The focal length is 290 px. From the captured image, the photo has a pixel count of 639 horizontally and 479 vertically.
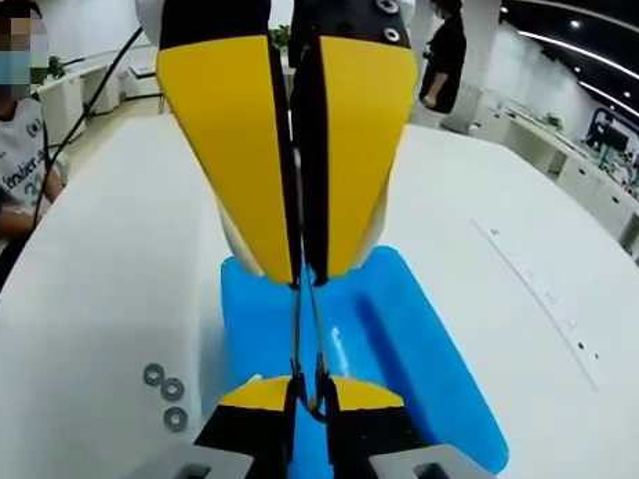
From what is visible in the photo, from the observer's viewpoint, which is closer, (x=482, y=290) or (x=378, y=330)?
(x=378, y=330)

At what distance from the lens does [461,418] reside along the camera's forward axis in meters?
0.123

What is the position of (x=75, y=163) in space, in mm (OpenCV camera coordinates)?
(-2041, -655, 1746)

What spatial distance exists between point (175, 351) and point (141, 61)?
437.4 cm

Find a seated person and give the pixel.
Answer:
(2,144)

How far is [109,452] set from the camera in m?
0.101

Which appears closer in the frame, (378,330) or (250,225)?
(250,225)

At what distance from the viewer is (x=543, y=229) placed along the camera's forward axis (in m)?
0.405

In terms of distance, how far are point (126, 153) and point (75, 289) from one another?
0.293 meters

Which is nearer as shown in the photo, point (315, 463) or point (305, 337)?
point (315, 463)

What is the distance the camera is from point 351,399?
84mm

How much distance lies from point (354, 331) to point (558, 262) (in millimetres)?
363

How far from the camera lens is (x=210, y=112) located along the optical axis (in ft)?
0.138

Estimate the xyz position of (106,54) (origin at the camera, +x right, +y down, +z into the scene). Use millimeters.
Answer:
(-2856, -2542, 2550)

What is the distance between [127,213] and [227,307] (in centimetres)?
21.1

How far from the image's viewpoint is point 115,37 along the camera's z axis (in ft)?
8.106

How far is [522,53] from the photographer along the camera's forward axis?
3.318m

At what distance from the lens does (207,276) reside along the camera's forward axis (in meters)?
0.226

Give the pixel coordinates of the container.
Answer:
(423, 351)
